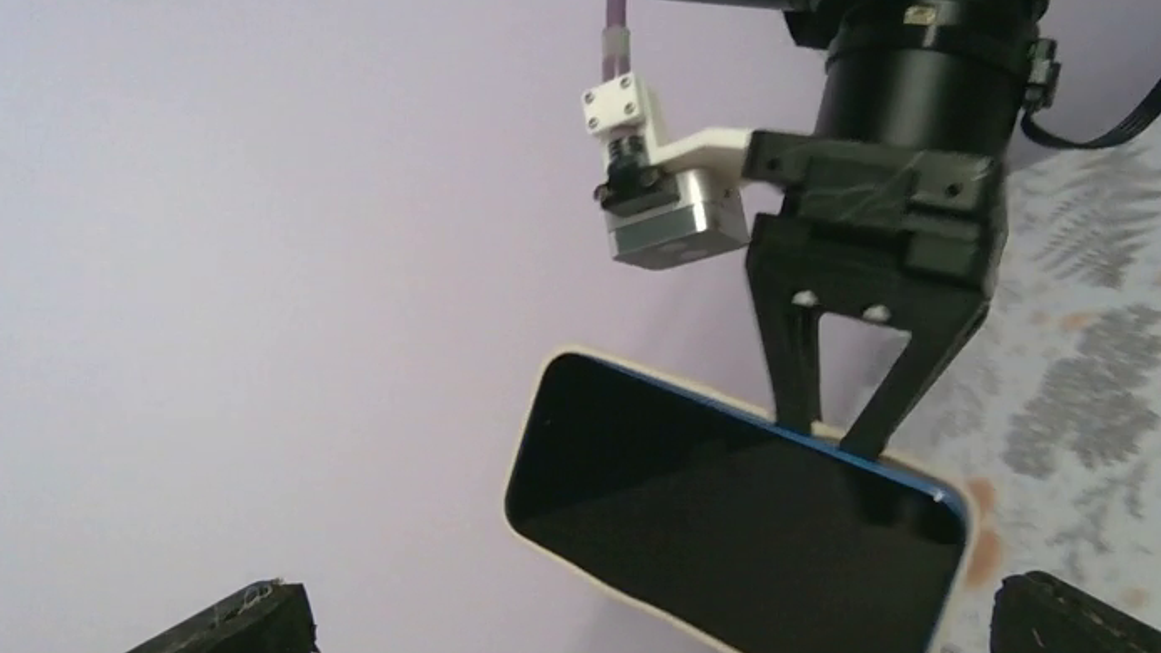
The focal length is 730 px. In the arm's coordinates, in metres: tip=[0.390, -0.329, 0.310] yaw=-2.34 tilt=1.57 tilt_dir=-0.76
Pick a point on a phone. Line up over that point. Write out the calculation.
Phone: pixel (726, 541)
Spot straight below the gripper: below the picture
Offset right in the picture: about -0.041 m
Offset up in the picture: about 0.109 m
Picture right, in the arm's axes = (cos(yaw), sin(yaw)) = (cos(-2.34), sin(-2.34)) = (-0.696, -0.718)
Picture up, in the arm's axes = (-sin(yaw), cos(yaw)) = (0.718, -0.696)
Move = offset right * picture right + offset up * picture up = -0.041 * (-0.696, -0.718) + 0.109 * (0.718, -0.696) = (0.107, -0.046) m
Target = tip + move = (0.390, -0.329) + (0.107, -0.046) = (0.497, -0.375) m
Distance to move = sqrt(0.107^2 + (-0.046)^2) = 0.116 m
Lined up to begin with (within 0.02 m)? 0.116 >= 0.02, so no
